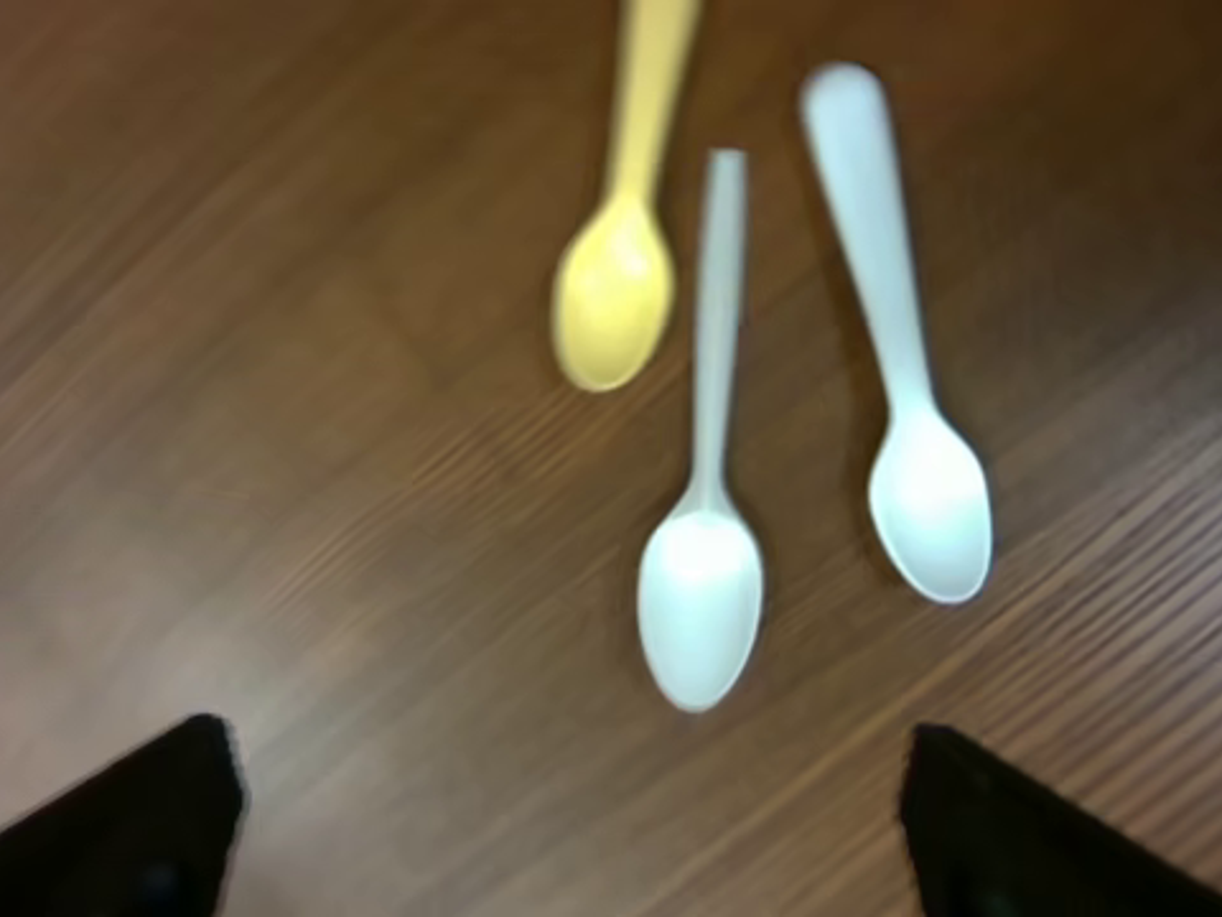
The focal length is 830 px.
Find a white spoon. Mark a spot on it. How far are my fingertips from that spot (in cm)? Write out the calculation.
Where the fingertips would meet: pixel (566, 759), depth ≈ 9.5 cm
White spoon: pixel (927, 487), depth ≈ 24.5 cm
Ahead = object depth - fingertip depth = 24.5 - 9.5 = 15.0 cm
Right of the fingertips ≈ 10.7 cm
Down from the fingertips ≈ -2.5 cm
Total distance = √(ahead² + right² + down²) = √(15.0² + 10.7² + (-2.5)²) = 18.6 cm
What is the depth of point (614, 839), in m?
0.267
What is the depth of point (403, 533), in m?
0.269
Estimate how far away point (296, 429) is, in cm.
27.2
